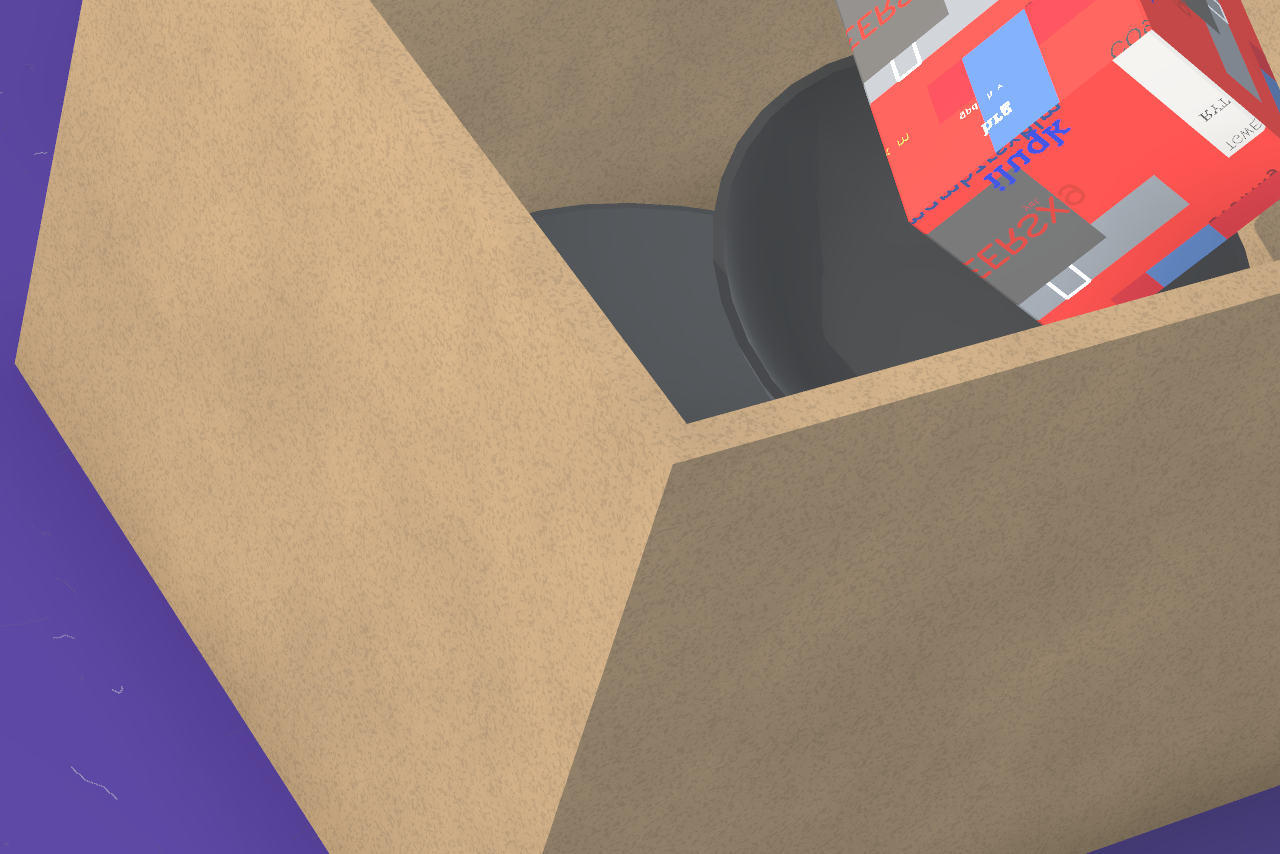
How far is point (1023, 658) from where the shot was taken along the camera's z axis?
3.718 ft

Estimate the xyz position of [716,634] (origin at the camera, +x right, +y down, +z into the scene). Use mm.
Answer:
(18, 48, 1045)

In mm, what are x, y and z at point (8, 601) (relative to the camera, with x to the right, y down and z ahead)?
(-167, 46, 1208)

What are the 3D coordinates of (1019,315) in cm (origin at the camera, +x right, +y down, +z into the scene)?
(10.1, -3.0, 121.6)

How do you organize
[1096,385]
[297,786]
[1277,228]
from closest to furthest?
[1096,385] → [297,786] → [1277,228]

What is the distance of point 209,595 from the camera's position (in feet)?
3.93

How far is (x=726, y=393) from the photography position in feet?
4.21

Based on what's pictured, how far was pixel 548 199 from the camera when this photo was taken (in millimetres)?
1332

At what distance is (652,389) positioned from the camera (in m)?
1.00

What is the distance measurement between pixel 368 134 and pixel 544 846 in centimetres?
17.2

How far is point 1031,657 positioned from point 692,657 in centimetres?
12.3

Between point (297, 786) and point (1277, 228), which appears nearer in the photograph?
point (297, 786)

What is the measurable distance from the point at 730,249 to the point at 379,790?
0.17m

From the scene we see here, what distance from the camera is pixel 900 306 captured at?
1.21m

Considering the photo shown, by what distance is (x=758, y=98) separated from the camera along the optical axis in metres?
1.35

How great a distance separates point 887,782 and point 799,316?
0.13 m

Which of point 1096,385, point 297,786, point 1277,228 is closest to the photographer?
point 1096,385

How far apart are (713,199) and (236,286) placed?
0.874ft

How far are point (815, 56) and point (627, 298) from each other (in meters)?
0.12

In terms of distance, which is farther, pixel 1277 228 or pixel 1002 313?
pixel 1277 228

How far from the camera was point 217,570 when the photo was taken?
1.19m

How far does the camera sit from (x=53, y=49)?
1.37 m

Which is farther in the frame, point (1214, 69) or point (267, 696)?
point (267, 696)
